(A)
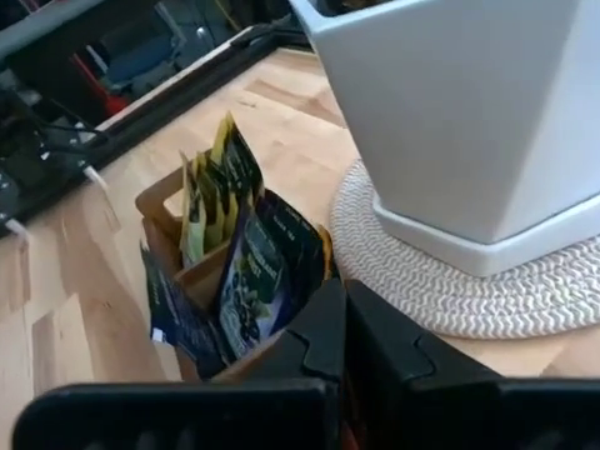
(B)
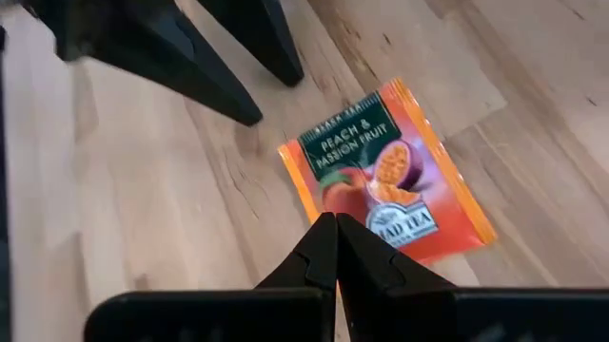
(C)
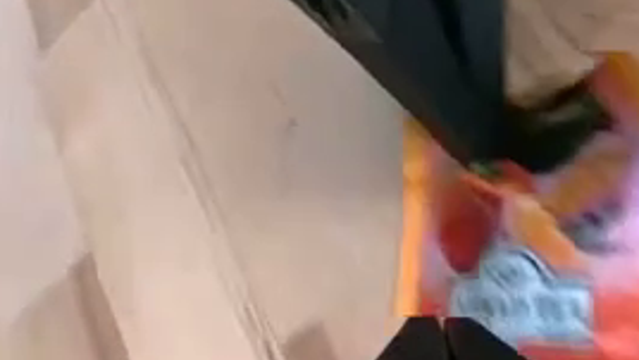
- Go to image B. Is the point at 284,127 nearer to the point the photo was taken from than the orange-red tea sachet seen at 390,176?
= no
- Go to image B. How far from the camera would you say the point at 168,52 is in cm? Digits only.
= 11.6
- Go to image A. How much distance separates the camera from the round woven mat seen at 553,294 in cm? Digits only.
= 17.6
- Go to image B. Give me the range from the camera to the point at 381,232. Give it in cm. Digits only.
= 12.5
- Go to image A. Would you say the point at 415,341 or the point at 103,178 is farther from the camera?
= point at 103,178
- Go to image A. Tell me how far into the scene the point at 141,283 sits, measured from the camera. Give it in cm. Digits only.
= 32.0
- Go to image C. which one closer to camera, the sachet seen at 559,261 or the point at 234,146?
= sachet seen at 559,261
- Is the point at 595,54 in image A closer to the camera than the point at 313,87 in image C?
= yes
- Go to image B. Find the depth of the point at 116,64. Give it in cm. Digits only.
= 12.8
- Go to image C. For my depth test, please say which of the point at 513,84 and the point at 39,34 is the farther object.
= point at 39,34
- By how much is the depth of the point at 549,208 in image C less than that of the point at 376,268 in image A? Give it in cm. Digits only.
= 8.0
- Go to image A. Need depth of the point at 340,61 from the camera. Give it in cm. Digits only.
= 13.2
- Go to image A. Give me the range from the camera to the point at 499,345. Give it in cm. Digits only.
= 17.7
